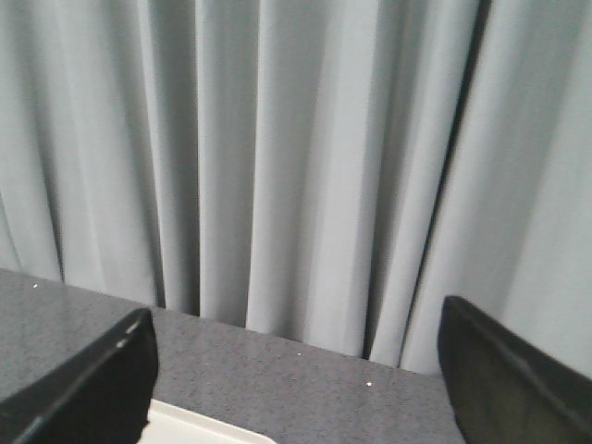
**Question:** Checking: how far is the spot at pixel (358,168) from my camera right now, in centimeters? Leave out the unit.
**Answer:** 59.0

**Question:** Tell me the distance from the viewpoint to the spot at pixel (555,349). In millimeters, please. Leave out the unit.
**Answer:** 602

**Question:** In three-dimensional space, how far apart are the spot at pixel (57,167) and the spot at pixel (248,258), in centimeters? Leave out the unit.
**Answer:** 36.5

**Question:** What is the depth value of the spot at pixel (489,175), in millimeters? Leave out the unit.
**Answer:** 558

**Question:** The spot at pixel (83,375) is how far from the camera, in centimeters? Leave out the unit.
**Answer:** 8.2

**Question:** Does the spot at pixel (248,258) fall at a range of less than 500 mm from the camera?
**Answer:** Nope.

